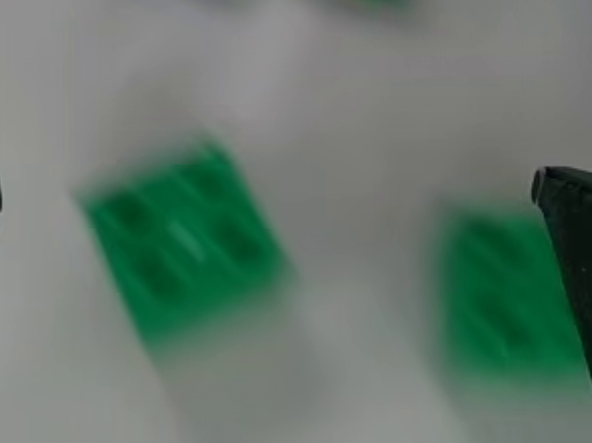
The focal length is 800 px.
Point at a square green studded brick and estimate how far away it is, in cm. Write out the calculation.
Position in the image: (193, 253)
Edge pixels: (152, 169), (219, 313)
Span in the image = √((219 − 152)² + (313 − 169)²) = 159 px
Physical span ≈ 3.3 cm
Distance = focal length × physical span ÷ span in the image = 800 × 3.3 ÷ 159 = 16.6 cm
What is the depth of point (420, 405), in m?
0.16
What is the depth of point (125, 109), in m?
0.20
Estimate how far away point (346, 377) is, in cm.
16.4
